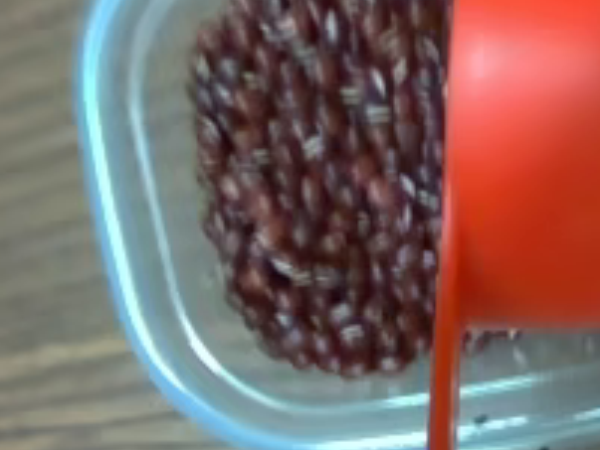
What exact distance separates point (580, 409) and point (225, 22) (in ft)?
0.36

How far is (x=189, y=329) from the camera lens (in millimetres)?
200

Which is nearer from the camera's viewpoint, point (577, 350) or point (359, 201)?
point (577, 350)

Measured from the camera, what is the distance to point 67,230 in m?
0.28

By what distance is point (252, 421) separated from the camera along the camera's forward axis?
0.19m

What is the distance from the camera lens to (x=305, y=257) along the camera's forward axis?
0.21 meters

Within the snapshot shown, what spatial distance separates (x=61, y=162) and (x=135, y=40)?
90 mm

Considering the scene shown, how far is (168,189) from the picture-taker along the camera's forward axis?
0.688ft

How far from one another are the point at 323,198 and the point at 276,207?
0.43 inches

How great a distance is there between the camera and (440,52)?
204 millimetres

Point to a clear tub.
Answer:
[138, 37]

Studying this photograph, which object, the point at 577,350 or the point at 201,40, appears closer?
the point at 577,350

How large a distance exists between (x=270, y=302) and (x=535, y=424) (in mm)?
67

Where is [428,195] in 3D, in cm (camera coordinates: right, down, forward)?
(2.8, -0.6, 20.5)

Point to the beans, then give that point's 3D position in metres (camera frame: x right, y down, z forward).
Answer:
(308, 171), at (0.003, -0.012, 0.214)

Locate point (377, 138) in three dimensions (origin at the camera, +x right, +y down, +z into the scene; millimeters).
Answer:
(17, -19, 209)

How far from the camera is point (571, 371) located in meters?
0.18

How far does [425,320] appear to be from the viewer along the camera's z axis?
0.20 m

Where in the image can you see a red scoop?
(568,123)
